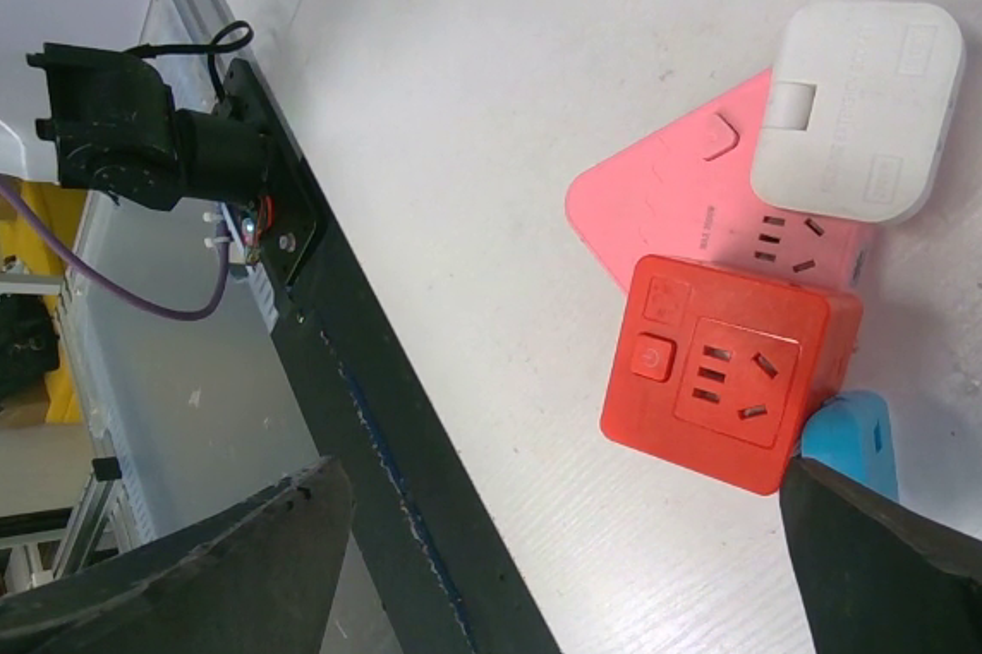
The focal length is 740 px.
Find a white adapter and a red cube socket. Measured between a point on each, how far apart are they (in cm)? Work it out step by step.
White adapter: pixel (869, 64), depth ~ 22.4 cm
Red cube socket: pixel (737, 342), depth ~ 20.9 cm
Gap in the image plane ~ 9.6 cm
Depth gap = 22.4 - 20.9 = 1.5 cm
Distance = sqrt(gap in the image plane**2 + depth gap**2) = sqrt(9.6**2 + 1.5**2) = 9.7 cm
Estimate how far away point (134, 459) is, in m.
0.782
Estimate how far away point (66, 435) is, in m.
2.847
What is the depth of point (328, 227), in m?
0.513
